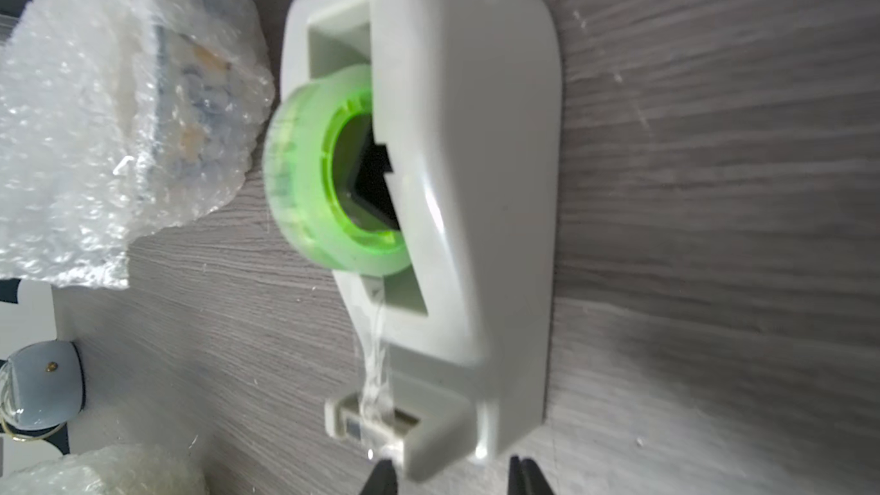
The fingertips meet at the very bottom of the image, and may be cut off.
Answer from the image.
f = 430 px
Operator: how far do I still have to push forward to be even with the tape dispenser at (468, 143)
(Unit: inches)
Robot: 1.0 inches.
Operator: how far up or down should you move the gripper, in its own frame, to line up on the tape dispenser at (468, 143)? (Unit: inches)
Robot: Up by 2.5 inches.
